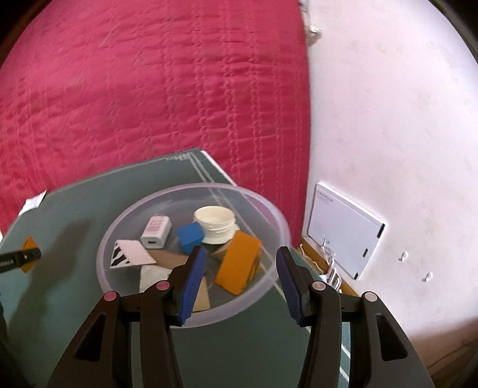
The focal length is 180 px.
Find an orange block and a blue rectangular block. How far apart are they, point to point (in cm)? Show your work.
Orange block: pixel (239, 266), depth: about 16.6 cm
Blue rectangular block: pixel (191, 235), depth: about 19.8 cm
Offset across the image: about 5.8 cm
Depth offset = 19.8 - 16.6 = 3.2 cm
Distance = sqrt(offset across the image^2 + depth offset^2) = sqrt(5.8^2 + 3.2^2) = 6.6 cm
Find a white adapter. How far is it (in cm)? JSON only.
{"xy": [156, 231], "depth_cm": 21.4}
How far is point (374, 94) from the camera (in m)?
0.421
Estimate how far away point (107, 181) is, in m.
0.422
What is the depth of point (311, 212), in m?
0.928
